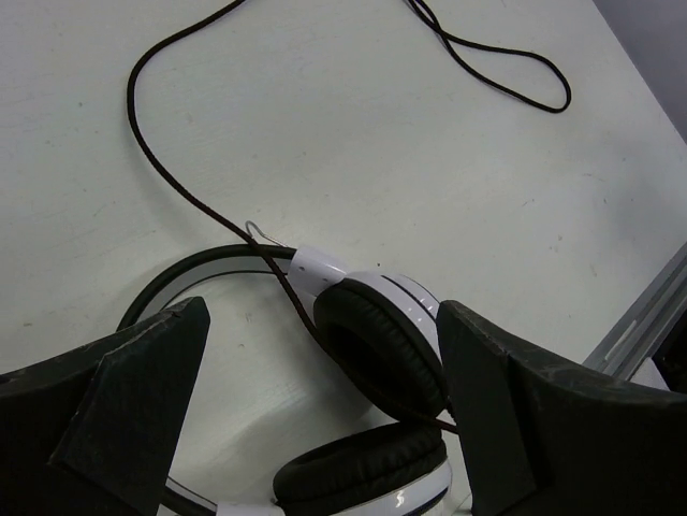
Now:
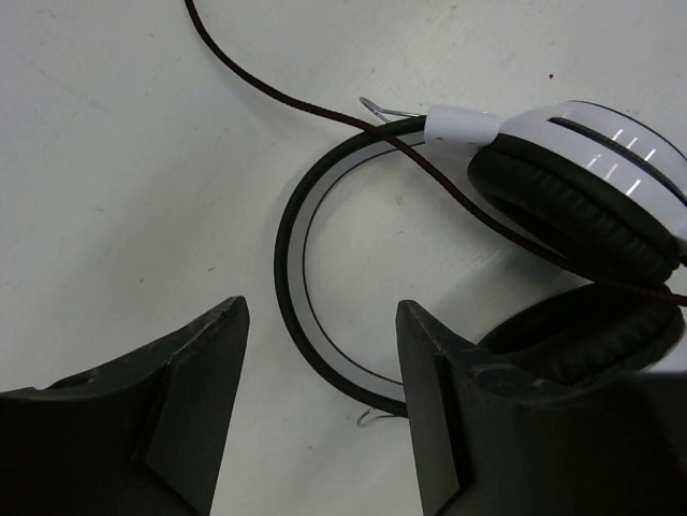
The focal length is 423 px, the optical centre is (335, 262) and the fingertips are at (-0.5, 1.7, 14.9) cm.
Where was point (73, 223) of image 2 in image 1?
out of view
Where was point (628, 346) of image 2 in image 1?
[413, 455]
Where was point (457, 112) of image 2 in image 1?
[320, 254]
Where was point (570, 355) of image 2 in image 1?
[371, 458]
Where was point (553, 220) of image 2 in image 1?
[373, 345]
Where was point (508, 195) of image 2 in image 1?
[345, 320]
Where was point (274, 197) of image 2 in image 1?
[133, 276]
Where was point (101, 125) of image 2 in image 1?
out of view
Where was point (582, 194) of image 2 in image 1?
[397, 326]
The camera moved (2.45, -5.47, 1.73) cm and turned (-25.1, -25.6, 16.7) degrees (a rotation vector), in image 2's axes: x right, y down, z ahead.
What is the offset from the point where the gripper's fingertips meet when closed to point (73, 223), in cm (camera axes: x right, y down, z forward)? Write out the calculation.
Match in image 1: out of view, so can't triangulate
Estimated depth ≈ 27.4 cm
Right of the camera ≈ -17.2 cm
Down from the camera ≈ -2.6 cm
From the fingertips = (right, down, depth) − fingertips = (-17.2, -2.6, 27.4) − (-0.5, 1.7, 14.9) = (-16.7, -4.3, 12.5) cm
Between the fingers? no
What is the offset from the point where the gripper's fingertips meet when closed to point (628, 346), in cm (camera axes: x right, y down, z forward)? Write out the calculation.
Match in image 1: (413, 455)
Lens distortion: small
Without the rotation = (413, 455) rotated by (25.1, 25.6, -16.7) degrees = (660, 212)
Shift in y = 212 − 346 = -134 px
Pixels from centre = 212 − 262 = -50 px
Depth = (focal length × move down − pixels from centre × move ahead) ÷ shift = (423 × (-5.47) − (-50) × 1.73) ÷ (-134) = (-2313.81 − (-86.5)) ÷ (-134) = -2227.31 ÷ (-134) = 16.6 cm
Right of the camera ≈ 11.7 cm
Down from the camera ≈ 3.4 cm
From the fingertips = (right, down, depth) − fingertips = (11.7, 3.4, 16.6) − (-0.5, 1.7, 14.9) = (12.2, 1.7, 1.7) cm
Between the fingers? no
